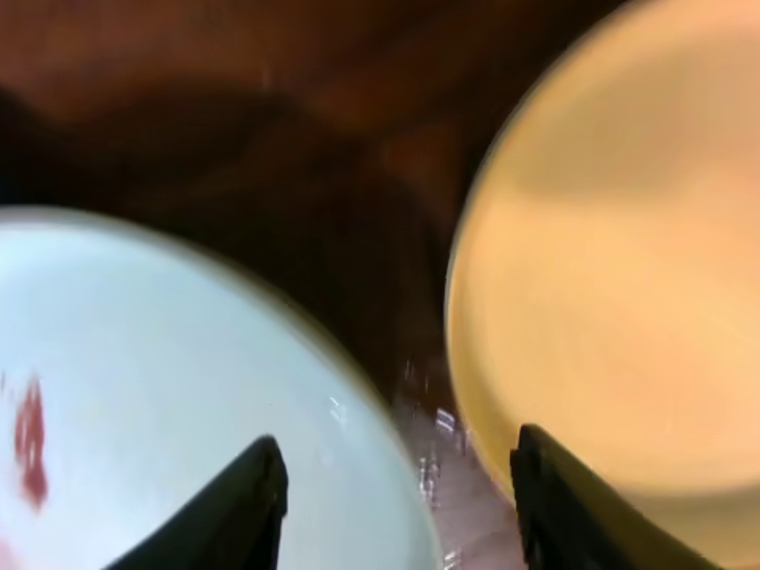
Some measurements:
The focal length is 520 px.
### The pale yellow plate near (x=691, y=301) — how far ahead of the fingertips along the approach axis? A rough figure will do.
about 8 cm

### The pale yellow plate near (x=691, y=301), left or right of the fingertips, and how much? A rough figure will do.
right 10 cm

